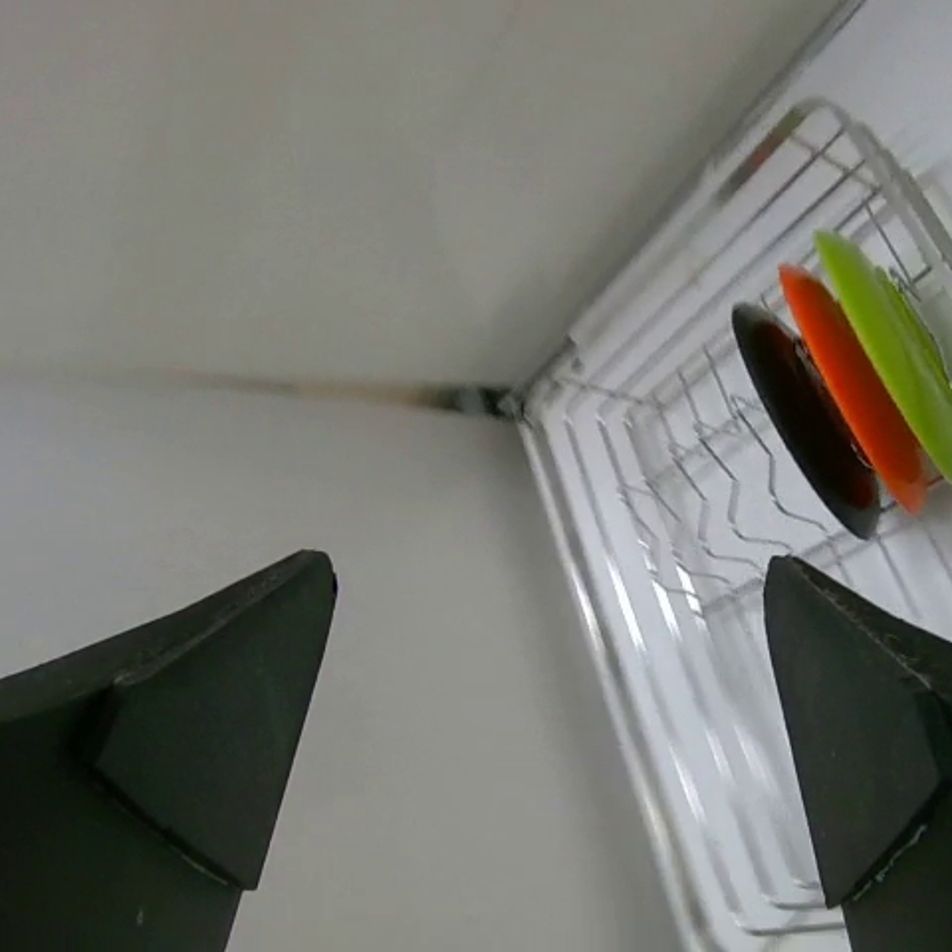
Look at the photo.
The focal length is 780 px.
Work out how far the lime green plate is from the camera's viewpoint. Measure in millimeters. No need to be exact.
The camera is 338 mm from the lime green plate.
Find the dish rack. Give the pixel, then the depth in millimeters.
(x=647, y=578), 655 mm
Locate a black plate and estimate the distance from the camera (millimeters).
(x=804, y=417), 377 mm
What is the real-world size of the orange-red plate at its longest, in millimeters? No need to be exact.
135 mm.
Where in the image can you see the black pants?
No black pants in view, so I can't say.
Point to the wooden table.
This photo doesn't show any wooden table.
